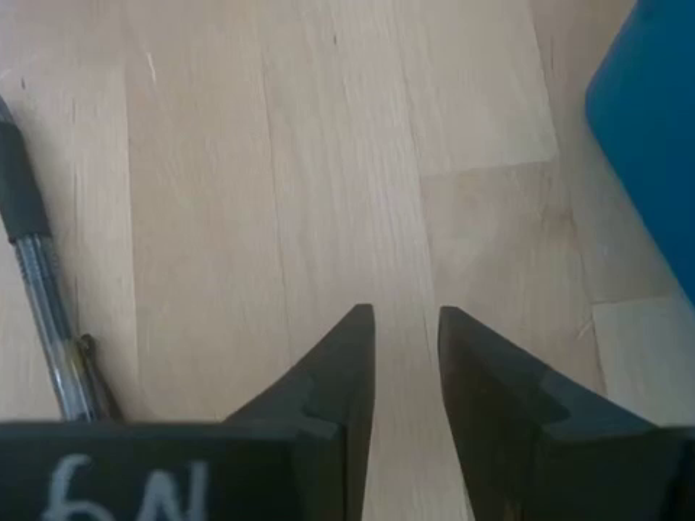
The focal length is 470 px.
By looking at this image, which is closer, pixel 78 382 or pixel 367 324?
pixel 367 324

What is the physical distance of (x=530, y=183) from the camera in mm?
152

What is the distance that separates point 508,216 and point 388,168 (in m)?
0.042

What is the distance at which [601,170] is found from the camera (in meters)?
0.152

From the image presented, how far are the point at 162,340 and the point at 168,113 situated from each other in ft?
0.248

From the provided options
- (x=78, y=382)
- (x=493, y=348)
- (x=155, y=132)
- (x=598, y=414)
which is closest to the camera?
(x=598, y=414)

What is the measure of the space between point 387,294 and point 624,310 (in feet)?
0.247

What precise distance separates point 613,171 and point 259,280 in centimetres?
12.1

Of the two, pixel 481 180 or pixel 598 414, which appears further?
pixel 481 180

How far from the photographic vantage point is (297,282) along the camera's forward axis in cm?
14.9

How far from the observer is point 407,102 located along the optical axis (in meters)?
0.157

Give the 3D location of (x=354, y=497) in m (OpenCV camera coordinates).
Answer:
(0.001, 0.036, 0.071)

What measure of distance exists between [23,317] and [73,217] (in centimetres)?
3.5

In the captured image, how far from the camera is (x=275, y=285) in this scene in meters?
0.149

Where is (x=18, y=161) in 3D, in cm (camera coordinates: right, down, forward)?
(-10.4, -3.1, 15.1)

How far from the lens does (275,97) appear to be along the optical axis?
0.159 meters

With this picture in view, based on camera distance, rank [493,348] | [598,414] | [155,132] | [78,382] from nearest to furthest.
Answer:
[598,414], [493,348], [78,382], [155,132]

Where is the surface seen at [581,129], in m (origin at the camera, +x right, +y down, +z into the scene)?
(0.079, -0.044, 0.154)

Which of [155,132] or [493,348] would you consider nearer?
[493,348]

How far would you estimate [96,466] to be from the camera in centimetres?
3.6

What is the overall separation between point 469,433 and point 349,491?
32 mm

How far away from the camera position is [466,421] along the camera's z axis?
8.8cm

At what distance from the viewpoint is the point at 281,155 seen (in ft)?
0.511
